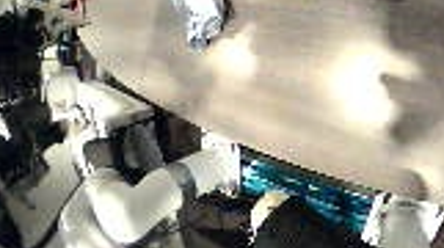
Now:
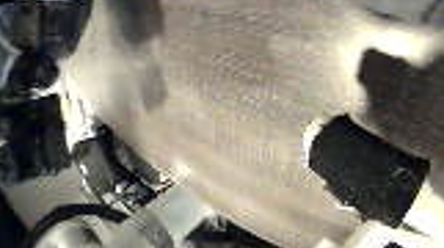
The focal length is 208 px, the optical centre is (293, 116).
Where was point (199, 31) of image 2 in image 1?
[256, 16]
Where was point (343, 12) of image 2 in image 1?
[328, 4]
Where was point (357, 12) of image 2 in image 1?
[333, 4]
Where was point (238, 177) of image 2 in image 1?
[268, 104]
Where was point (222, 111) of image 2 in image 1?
[264, 59]
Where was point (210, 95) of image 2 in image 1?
[258, 50]
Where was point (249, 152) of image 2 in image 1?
[278, 82]
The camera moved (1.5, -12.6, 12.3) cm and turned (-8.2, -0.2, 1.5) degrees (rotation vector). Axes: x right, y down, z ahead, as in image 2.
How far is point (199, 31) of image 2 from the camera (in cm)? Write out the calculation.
Match in image 1: (256, 16)
Lens distortion: too large to triangulate
Depth ≈ 15.4 cm
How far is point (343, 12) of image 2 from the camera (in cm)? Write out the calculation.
Match in image 1: (328, 4)
Lens distortion: too large to triangulate
Depth ≈ 10.5 cm
